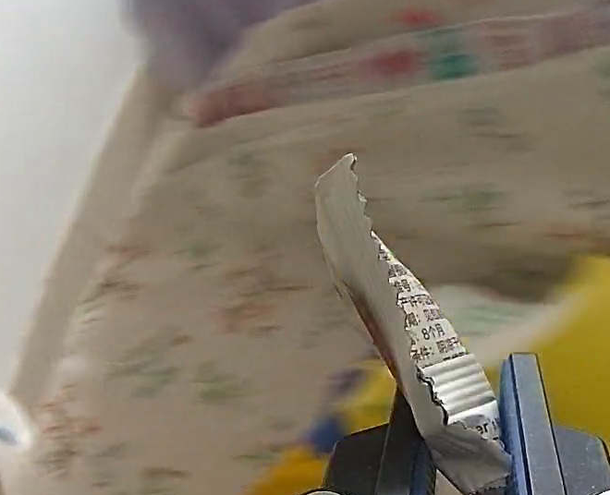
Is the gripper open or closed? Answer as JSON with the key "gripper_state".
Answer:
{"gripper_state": "closed on a torn wrapper"}
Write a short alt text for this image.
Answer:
A torn silver wrapper held in a gripper over patterned fabric.
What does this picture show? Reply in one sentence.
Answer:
A gripper with dark jaws holds a torn silvery wrapper with Chinese print on it, above a blurred, pale cloth with a red and green pattern.
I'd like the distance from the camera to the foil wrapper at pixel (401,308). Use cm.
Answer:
9.5
